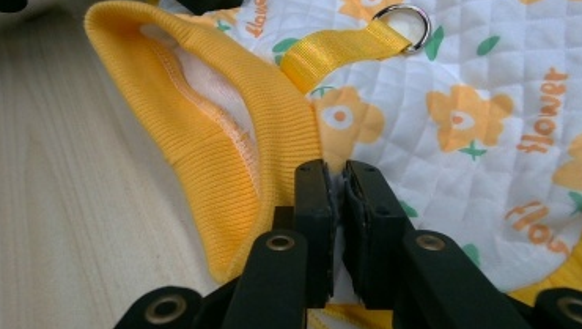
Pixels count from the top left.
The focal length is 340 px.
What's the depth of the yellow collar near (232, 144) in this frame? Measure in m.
Looks like 0.101 metres.

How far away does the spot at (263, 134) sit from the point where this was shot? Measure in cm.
9.2 centimetres.

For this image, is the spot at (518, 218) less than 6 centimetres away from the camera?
No

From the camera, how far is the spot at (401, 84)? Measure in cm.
It's about 10.8 centimetres away.

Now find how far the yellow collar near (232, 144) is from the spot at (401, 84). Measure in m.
Around 0.056 metres.

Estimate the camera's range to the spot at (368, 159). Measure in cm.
It's about 9.4 centimetres away.

